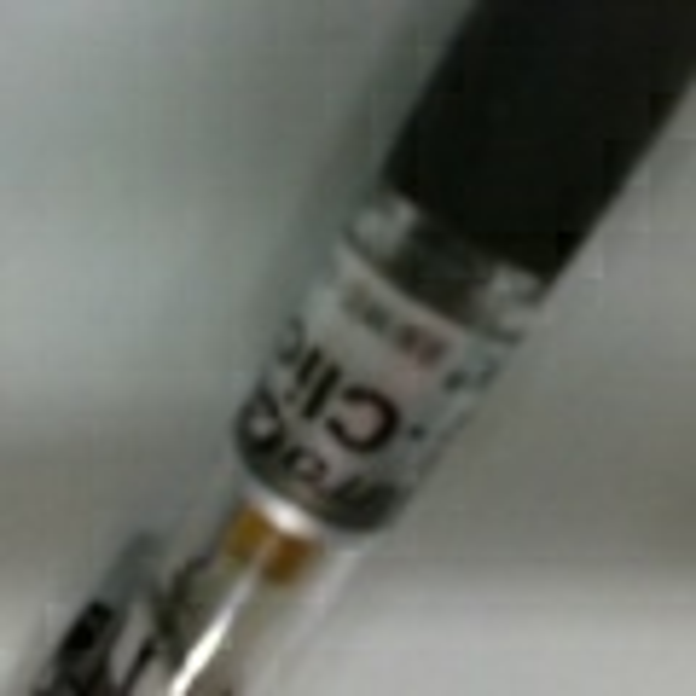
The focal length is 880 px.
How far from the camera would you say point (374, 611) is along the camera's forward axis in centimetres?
6.7

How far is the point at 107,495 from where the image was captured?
64 millimetres

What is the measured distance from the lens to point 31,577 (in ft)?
0.22

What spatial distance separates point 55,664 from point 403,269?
0.04m

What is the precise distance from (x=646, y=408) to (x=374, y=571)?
0.91 inches

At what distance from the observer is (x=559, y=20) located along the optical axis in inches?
1.67

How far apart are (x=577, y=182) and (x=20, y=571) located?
0.162 ft

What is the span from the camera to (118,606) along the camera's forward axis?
2.48 inches

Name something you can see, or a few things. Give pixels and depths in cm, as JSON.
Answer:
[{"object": "pen", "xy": [408, 333], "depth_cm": 4.6}]

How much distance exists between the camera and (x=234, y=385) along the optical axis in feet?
0.20

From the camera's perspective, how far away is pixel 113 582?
0.07 m

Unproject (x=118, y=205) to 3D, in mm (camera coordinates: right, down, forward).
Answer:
(-16, -11, 55)

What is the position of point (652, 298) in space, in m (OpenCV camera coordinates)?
(0.018, -0.005, 0.057)

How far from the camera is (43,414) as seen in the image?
6.1 cm
